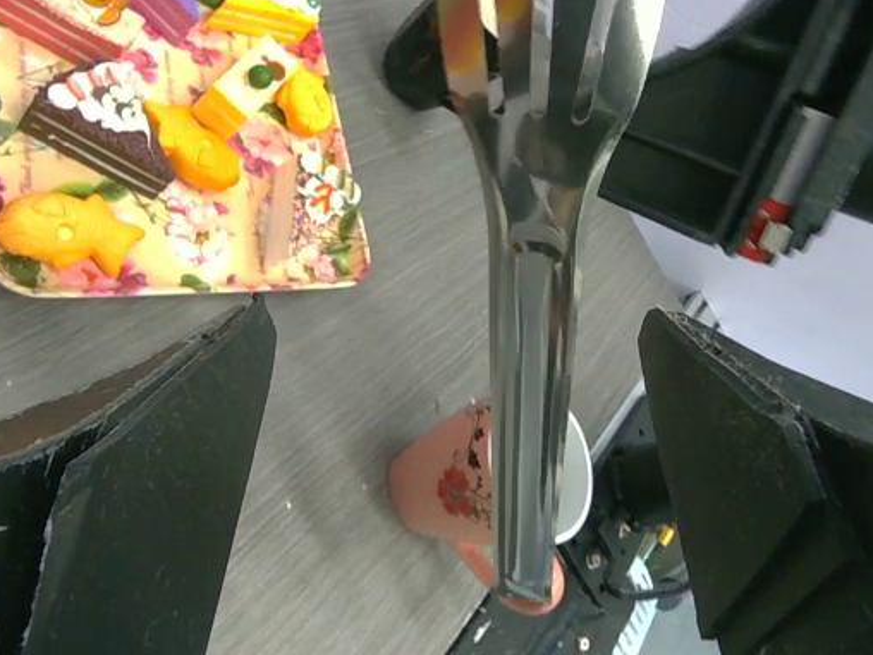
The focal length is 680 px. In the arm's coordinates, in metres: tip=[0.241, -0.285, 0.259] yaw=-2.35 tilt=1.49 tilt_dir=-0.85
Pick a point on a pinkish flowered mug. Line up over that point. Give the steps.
Pinkish flowered mug: pixel (442, 483)
Where the gripper would land: (103, 511)
Offset right in the picture ≈ 0.144 m
Offset up in the picture ≈ 0.024 m
Picture right, in the arm's axes = (cos(yaw), sin(yaw)) = (cos(-2.35), sin(-2.35)) = (-0.703, -0.711)
Picture up, in the arm's axes = (-sin(yaw), cos(yaw)) = (0.711, -0.703)
Move = offset right × picture right + offset up × picture up = 0.144 × (-0.703, -0.711) + 0.024 × (0.711, -0.703) = (-0.084, -0.119) m
Goal = tip + move = (0.241, -0.285) + (-0.084, -0.119) = (0.157, -0.404) m
Length of the move = √((-0.084)² + (-0.119)²) = 0.146 m
Already lined up (within 0.02 m)? 0.146 ≥ 0.02, so no
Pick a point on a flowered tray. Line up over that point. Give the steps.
Flowered tray: pixel (201, 243)
Where the gripper would land: (103, 511)
Offset right in the picture ≈ 0.009 m
Offset up in the picture ≈ 0.143 m
Picture right, in the arm's axes = (cos(yaw), sin(yaw)) = (cos(-2.35), sin(-2.35)) = (-0.703, -0.711)
Picture up, in the arm's axes = (-sin(yaw), cos(yaw)) = (0.711, -0.703)
Move = offset right × picture right + offset up × picture up = 0.009 × (-0.703, -0.711) + 0.143 × (0.711, -0.703) = (0.095, -0.107) m
Goal = tip + move = (0.241, -0.285) + (0.095, -0.107) = (0.336, -0.392) m
Length of the move = √(0.095² + (-0.107)²) = 0.143 m
Already lined up (within 0.02 m)? 0.143 ≥ 0.02, so no
